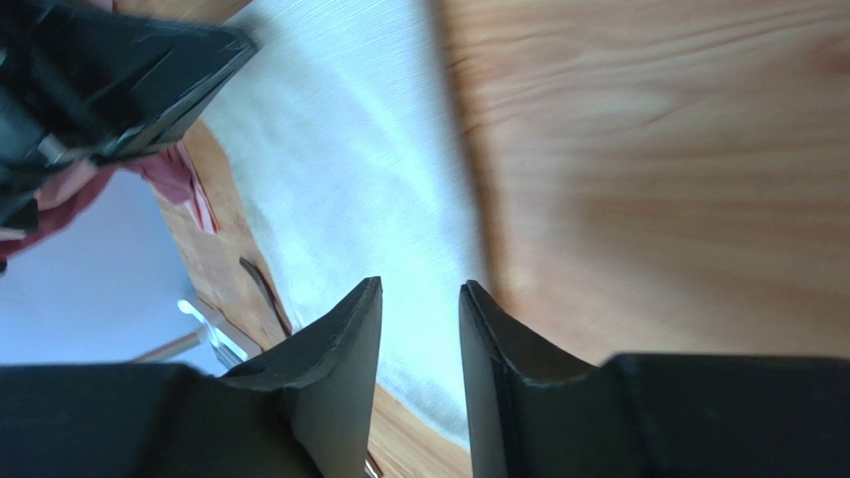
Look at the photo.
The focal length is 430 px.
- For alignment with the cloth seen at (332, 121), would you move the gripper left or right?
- Left.
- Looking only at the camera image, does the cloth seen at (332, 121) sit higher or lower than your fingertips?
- Higher.
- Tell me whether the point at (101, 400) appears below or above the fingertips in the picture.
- Below.
